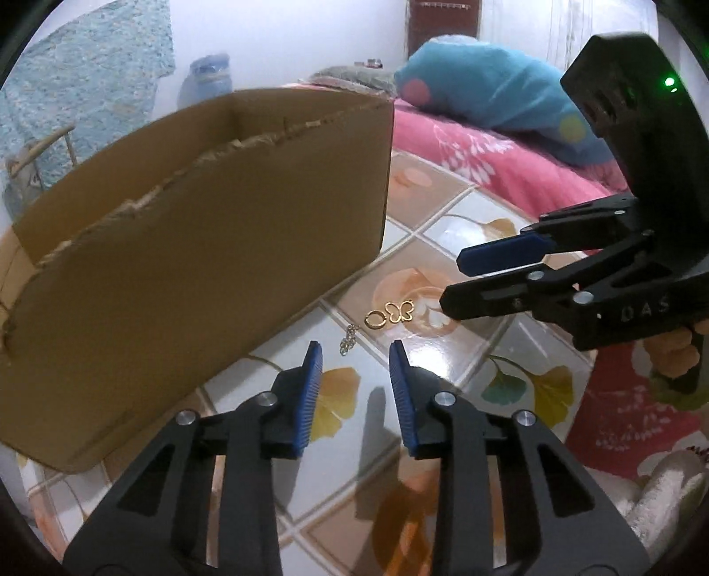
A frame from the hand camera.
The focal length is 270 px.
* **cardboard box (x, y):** [199, 248]
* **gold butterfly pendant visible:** yes
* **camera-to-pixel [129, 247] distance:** 6.5 cm
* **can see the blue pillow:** yes
